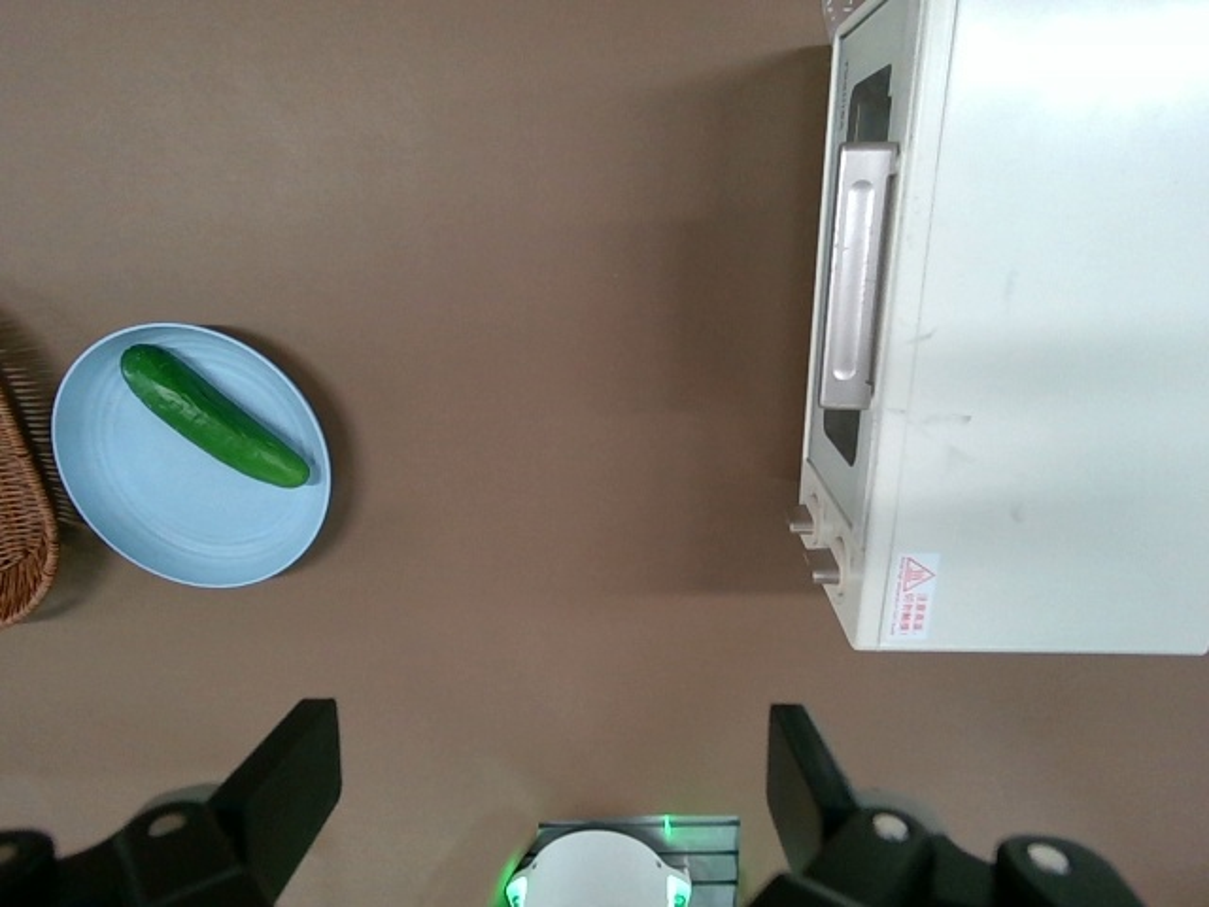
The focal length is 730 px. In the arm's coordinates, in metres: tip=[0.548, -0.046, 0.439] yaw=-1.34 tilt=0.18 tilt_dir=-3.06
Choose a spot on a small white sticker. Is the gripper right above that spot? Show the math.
Small white sticker: pixel (919, 577)
Going straight down, the gripper lands at: (616, 354)
Error right in the picture ≈ 0.171 m
Error up in the picture ≈ -0.090 m
Picture right, in the arm's axes = (cos(yaw), sin(yaw)) = (cos(-1.34), sin(-1.34)) = (0.229, -0.973)
Picture up, in the arm's axes = (-sin(yaw), cos(yaw)) = (0.973, 0.229)
Move = error right × picture right + error up × picture up = 0.171 × (0.229, -0.973) + (-0.090) × (0.973, 0.229) = (-0.048, -0.187) m
Target = tip + move = (0.548, -0.046) + (-0.048, -0.187) = (0.500, -0.233) m
Length of the move = √((-0.048)² + (-0.187)²) = 0.193 m
Lined up (within 0.02 m)? 0.193 ≥ 0.02, so no
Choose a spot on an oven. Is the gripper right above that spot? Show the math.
Oven: pixel (1058, 322)
Going straight down, the gripper lands at: (616, 354)
Error right in the picture ≈ 0.223 m
Error up in the picture ≈ 0.049 m
Picture right, in the arm's axes = (cos(yaw), sin(yaw)) = (cos(-1.34), sin(-1.34)) = (0.229, -0.973)
Picture up, in the arm's axes = (-sin(yaw), cos(yaw)) = (0.973, 0.229)
Move = error right × picture right + error up × picture up = 0.223 × (0.229, -0.973) + 0.049 × (0.973, 0.229) = (0.099, -0.206) m
Target = tip + move = (0.548, -0.046) + (0.099, -0.206) = (0.647, -0.252) m
Length of the move = √(0.099² + (-0.206)²) = 0.229 m
Lined up (within 0.02 m)? 0.229 ≥ 0.02, so no
